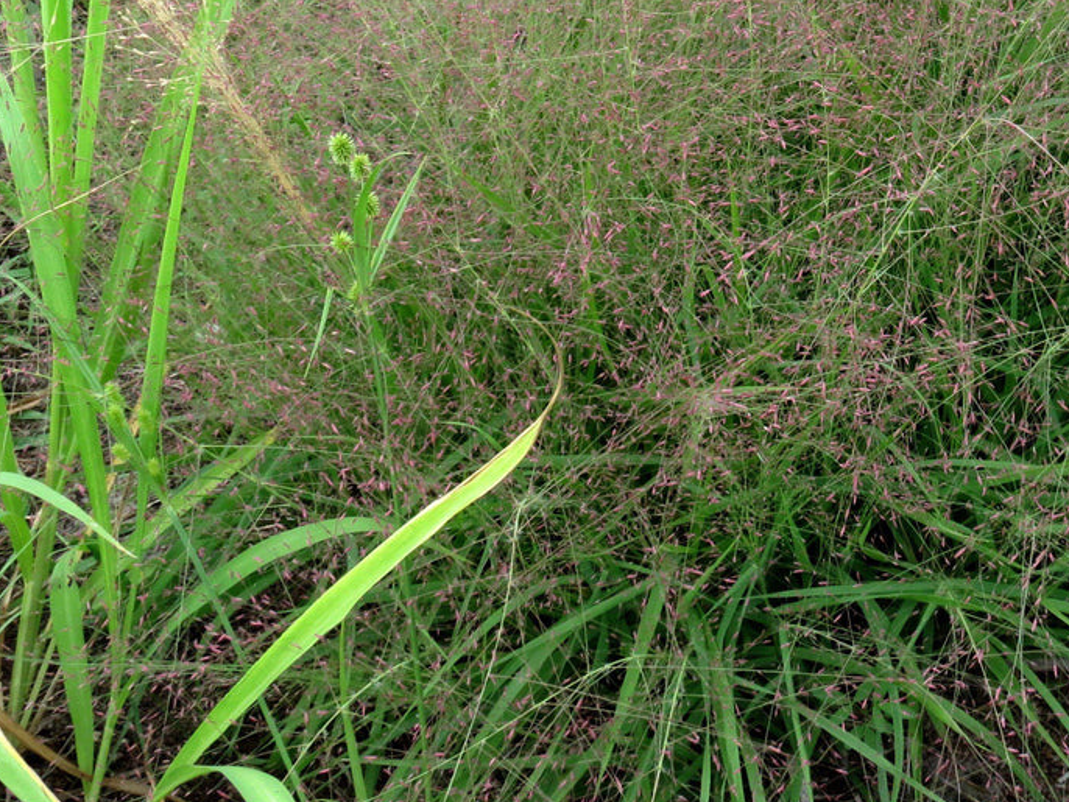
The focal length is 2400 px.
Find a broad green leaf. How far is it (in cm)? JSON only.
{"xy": [346, 600], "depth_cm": 113.9}
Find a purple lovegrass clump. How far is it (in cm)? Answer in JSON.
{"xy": [846, 164], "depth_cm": 140.6}
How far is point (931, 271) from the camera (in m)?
1.412
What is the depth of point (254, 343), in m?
1.335
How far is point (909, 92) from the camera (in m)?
1.377
